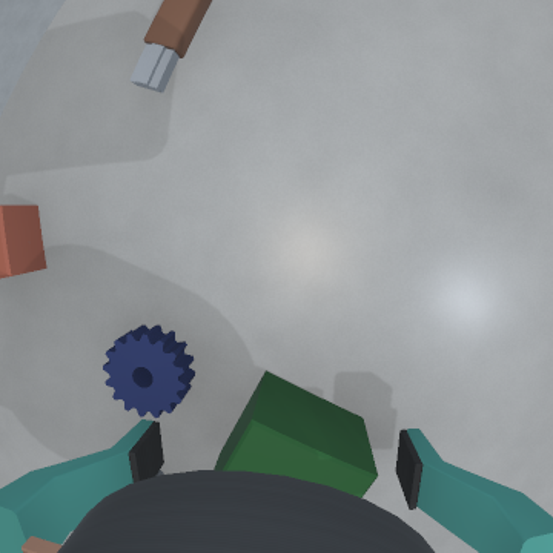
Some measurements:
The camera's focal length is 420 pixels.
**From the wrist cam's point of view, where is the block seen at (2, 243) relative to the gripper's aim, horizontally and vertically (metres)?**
Left: 0.095 m, then up: 0.075 m

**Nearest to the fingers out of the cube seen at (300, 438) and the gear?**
The cube

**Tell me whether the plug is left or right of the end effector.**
Left

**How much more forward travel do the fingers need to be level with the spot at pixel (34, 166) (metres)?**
0.010 m

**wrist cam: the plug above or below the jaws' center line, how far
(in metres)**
Up: 0.143 m

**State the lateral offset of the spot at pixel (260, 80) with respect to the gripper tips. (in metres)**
Left: 0.006 m

